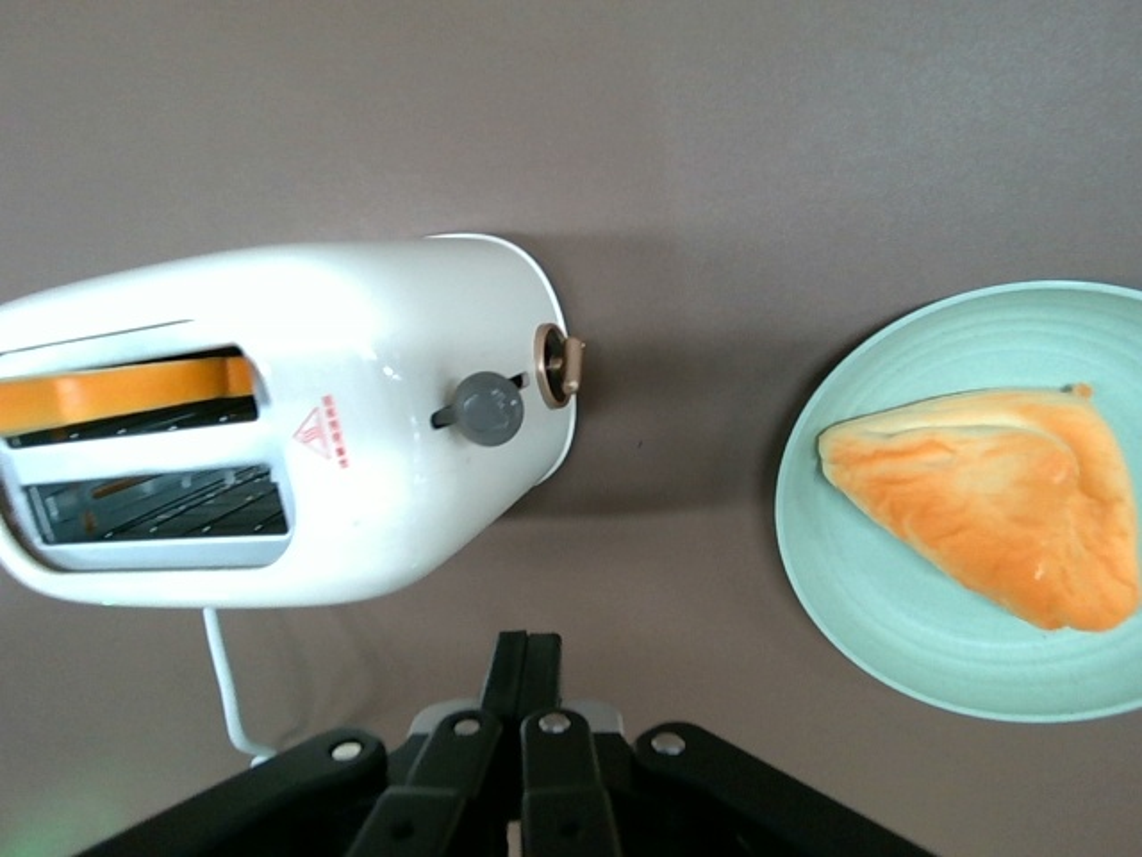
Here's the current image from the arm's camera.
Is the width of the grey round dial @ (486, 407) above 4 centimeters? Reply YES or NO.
NO

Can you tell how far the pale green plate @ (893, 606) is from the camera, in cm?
approx. 33.9 centimeters

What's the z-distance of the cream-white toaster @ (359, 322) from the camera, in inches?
approx. 8.5 inches

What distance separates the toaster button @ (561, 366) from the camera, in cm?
approx. 32.1 centimeters

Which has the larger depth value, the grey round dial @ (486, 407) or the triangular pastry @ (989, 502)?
the triangular pastry

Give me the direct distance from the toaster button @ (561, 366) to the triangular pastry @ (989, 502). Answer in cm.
approx. 18.8 centimeters

